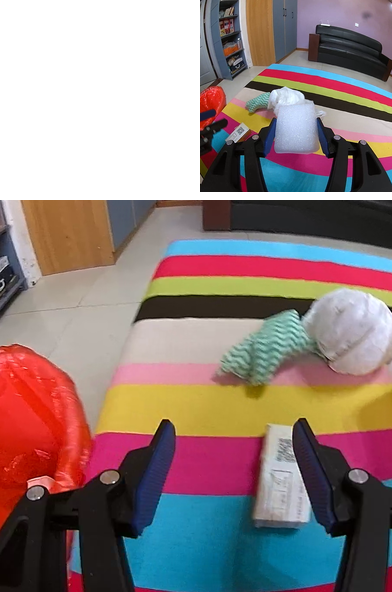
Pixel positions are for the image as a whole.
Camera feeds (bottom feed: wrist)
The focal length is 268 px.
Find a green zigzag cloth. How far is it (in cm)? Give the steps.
Location: (263, 350)
Opposite edges: (232, 374), (303, 326)
Span in pixels = √((303 - 232)² + (374 - 326)²) = 86 px
Real span ≈ 7.0 cm
Depth = focal length × real span / span in pixels = 268 × 7.0 / 86 = 21.8 cm
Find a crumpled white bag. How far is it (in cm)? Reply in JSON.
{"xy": [352, 337], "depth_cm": 18.3}
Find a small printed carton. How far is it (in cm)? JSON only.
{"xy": [281, 484], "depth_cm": 14.2}
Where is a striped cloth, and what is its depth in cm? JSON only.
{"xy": [235, 542], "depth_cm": 13.1}
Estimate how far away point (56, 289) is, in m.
1.109
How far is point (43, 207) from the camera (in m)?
0.940
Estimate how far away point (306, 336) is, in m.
0.216
